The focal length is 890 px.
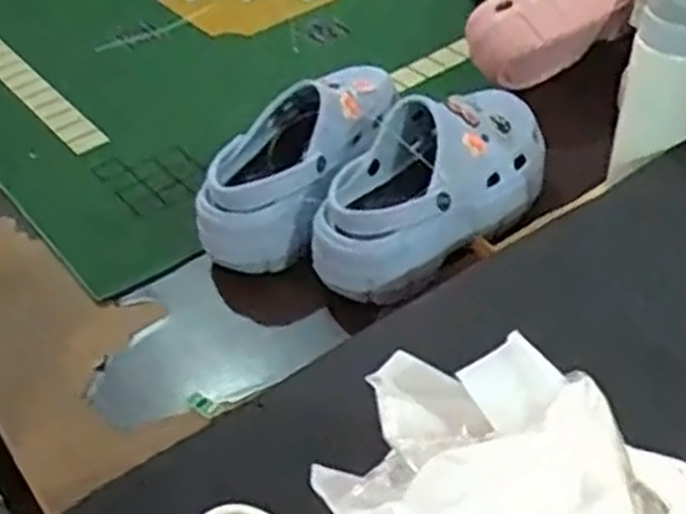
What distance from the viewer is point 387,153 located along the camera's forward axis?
773 mm

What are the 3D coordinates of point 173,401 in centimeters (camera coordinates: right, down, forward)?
(-12.6, 10.8, 66.9)

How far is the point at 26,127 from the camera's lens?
923 millimetres

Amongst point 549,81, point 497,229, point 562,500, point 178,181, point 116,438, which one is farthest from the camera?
point 549,81

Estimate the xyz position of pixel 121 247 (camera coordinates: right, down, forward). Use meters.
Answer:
(-0.218, -0.009, 0.885)

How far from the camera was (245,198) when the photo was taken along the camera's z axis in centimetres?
73.2

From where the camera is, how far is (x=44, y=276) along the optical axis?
79.0 centimetres

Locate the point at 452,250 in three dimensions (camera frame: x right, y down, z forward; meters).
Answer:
(0.092, -0.006, 0.742)

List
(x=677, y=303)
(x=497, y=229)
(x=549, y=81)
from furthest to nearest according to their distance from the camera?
1. (x=549, y=81)
2. (x=497, y=229)
3. (x=677, y=303)

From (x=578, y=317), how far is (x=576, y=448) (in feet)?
0.68

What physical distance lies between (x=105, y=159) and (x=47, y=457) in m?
0.33

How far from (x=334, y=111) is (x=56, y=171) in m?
0.30

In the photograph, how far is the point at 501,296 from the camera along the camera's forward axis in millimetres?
555

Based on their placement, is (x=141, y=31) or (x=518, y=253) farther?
(x=141, y=31)

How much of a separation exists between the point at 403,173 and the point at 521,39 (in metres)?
0.21

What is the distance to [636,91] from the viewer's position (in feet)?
2.28

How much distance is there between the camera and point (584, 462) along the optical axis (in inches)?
13.36

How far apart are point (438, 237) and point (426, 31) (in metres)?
0.48

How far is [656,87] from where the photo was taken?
0.68 metres

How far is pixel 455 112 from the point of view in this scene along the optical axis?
770 mm

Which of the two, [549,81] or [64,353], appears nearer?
[64,353]

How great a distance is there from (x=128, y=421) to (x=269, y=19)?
0.66 meters

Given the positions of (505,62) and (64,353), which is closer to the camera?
(64,353)
